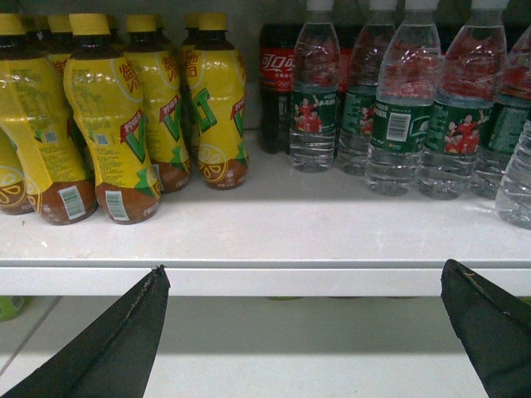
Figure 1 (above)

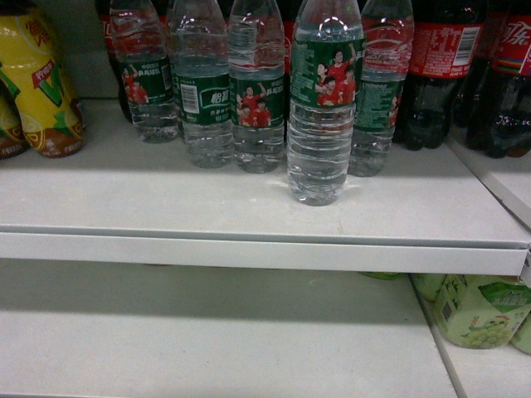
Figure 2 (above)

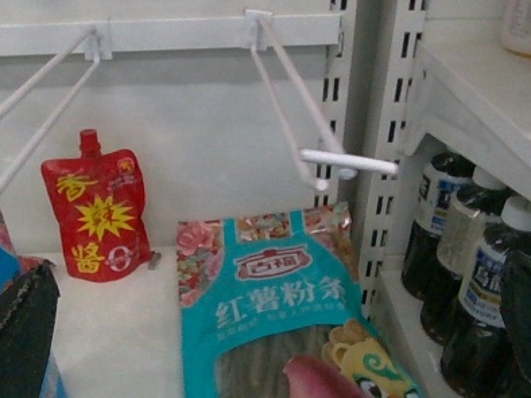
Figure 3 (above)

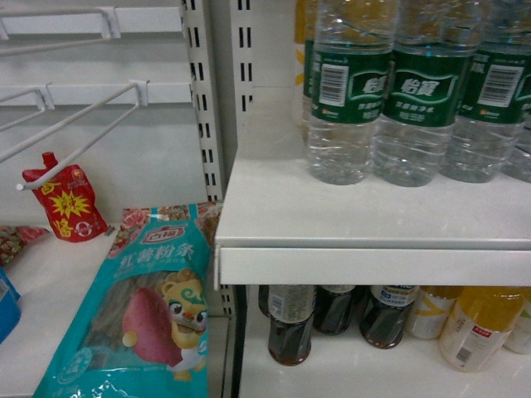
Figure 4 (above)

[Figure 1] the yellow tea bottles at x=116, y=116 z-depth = 30.8 centimetres
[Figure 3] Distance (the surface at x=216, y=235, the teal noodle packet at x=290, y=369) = 21.4 centimetres
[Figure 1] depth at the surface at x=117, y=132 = 31.6 centimetres
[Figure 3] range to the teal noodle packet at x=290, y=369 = 44.3 centimetres
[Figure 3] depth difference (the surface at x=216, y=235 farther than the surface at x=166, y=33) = 14.1 centimetres
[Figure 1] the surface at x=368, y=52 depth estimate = 40.1 centimetres
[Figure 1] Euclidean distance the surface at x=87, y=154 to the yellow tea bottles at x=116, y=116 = 8.1 centimetres
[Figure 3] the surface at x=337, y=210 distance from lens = 64.1 centimetres
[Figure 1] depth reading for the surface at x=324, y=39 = 40.8 centimetres
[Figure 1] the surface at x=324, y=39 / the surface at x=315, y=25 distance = 1.9 centimetres
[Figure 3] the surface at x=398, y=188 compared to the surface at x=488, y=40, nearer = the surface at x=488, y=40
